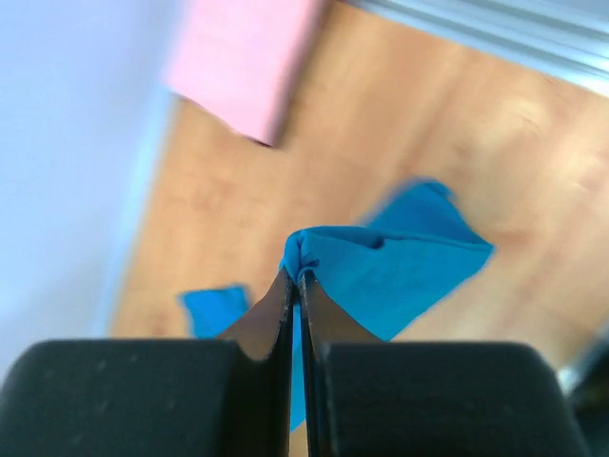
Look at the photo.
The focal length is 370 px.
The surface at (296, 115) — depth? Depth: 20.8 inches.
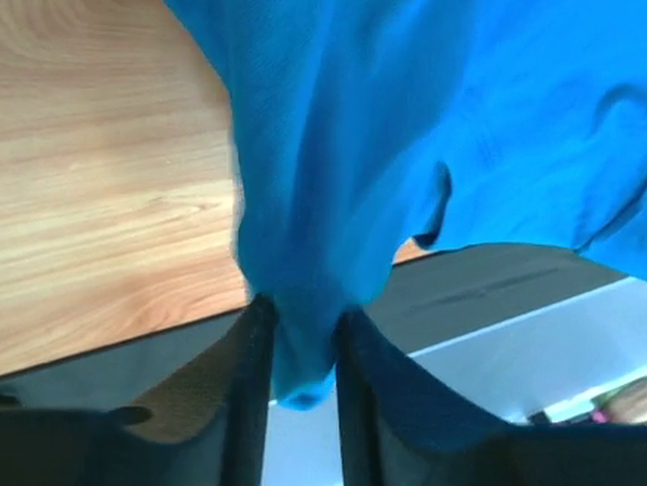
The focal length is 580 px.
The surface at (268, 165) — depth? Depth: 5.6 inches.
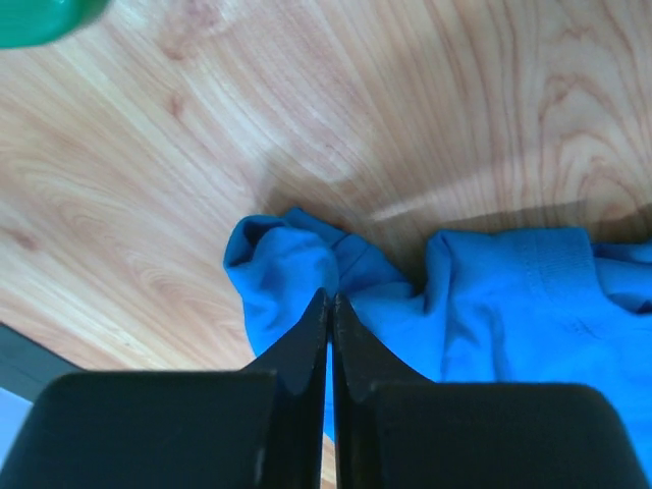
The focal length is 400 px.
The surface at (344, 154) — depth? Depth: 5.7 inches.
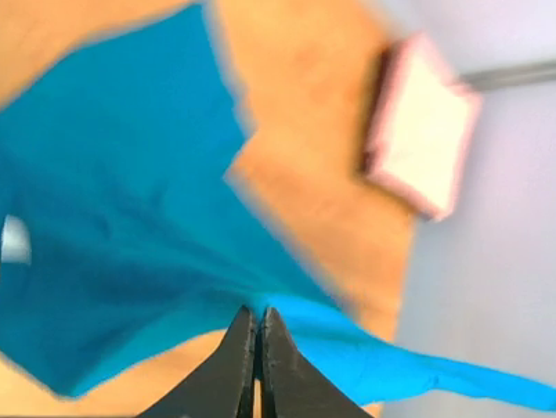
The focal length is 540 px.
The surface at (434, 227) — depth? Depth: 40.2 inches.
